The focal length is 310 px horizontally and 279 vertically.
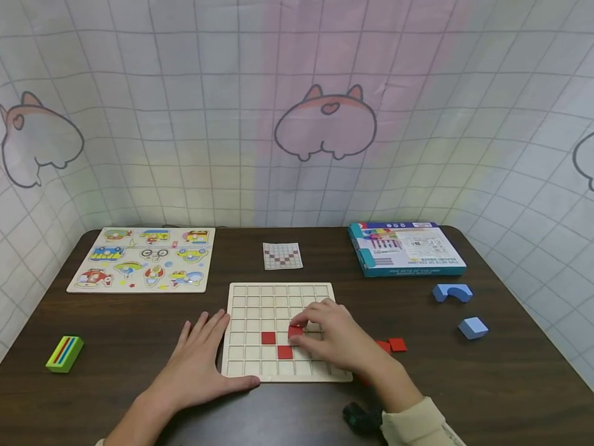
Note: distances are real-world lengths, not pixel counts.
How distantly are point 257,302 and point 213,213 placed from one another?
0.30 metres

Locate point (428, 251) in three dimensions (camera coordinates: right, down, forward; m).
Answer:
(0.306, 0.075, 0.765)

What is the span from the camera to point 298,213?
0.82 m

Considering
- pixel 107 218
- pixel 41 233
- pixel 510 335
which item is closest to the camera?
pixel 41 233

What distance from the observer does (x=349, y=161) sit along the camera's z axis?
716 mm

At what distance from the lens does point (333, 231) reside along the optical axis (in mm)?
876

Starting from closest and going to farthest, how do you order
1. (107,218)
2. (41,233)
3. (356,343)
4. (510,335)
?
(356,343), (41,233), (510,335), (107,218)

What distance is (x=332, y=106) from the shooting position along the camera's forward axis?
62.5 centimetres

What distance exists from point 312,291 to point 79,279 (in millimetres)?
521

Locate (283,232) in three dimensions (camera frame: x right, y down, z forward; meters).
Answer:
(-0.039, 0.028, 0.854)

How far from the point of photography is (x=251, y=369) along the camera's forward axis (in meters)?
0.53

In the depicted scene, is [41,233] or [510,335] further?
[510,335]

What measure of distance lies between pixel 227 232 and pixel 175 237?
0.14m

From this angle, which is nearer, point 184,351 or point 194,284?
point 184,351

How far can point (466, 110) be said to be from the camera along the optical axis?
2.201ft

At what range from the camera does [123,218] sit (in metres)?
0.79

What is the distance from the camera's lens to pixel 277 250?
0.77 metres

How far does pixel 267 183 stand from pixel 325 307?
1.162 ft

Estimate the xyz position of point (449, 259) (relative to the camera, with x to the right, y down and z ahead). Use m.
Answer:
(0.346, 0.092, 0.752)

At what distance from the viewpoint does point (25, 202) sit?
0.52 metres

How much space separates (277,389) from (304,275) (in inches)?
10.73

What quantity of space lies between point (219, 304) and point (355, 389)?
0.30m

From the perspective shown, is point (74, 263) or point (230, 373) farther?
point (74, 263)
